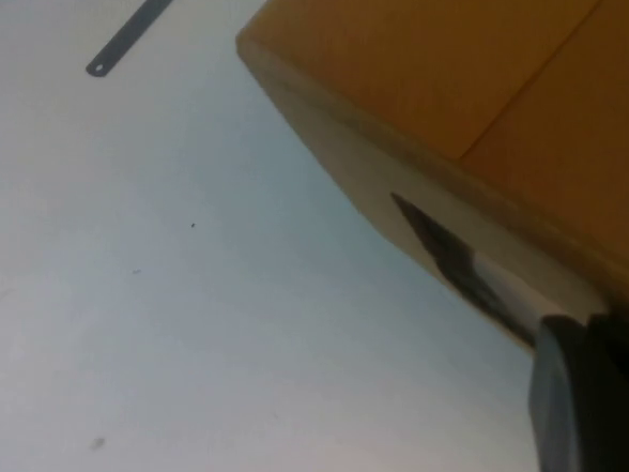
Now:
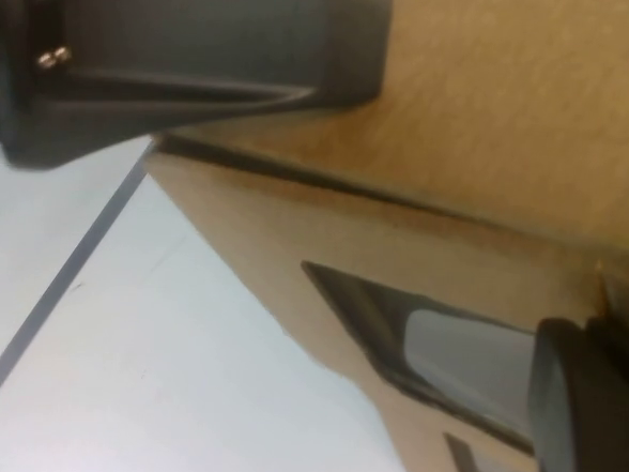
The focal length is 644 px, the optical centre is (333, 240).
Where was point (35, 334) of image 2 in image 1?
[158, 18]
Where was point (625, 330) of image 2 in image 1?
on the gripper
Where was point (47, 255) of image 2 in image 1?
out of view
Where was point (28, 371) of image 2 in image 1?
[150, 50]
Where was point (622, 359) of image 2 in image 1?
on the gripper
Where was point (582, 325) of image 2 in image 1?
on the gripper
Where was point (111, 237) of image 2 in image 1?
out of view
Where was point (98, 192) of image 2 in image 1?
out of view
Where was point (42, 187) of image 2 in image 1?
out of view
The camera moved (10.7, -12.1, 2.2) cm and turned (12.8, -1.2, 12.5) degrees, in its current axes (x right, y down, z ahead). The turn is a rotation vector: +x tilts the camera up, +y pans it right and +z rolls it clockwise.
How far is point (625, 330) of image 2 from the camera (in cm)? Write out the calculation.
In image 1: it moves with the camera, so can't triangulate
Depth ≈ 10.3 cm
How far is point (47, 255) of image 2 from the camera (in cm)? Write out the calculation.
In image 1: out of view, so can't triangulate
Depth ≈ 67.1 cm
